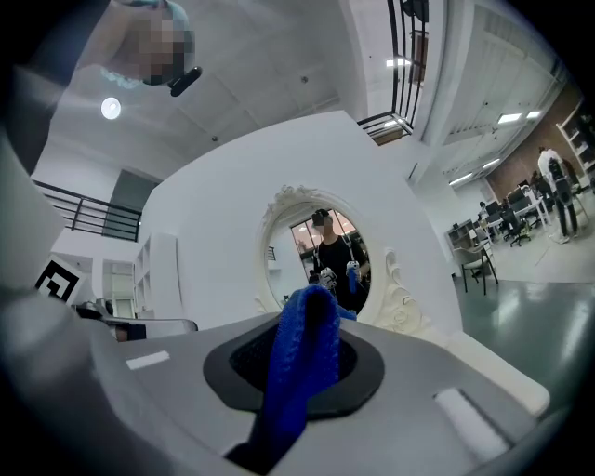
the point at (377, 225) range from camera (inches):
19
the point at (185, 160) distance to camera (inches):
142
deeper of the point at (251, 289) and the point at (209, 143):
point at (209, 143)
range the point at (297, 123) to the point at (251, 289) (inches):
42
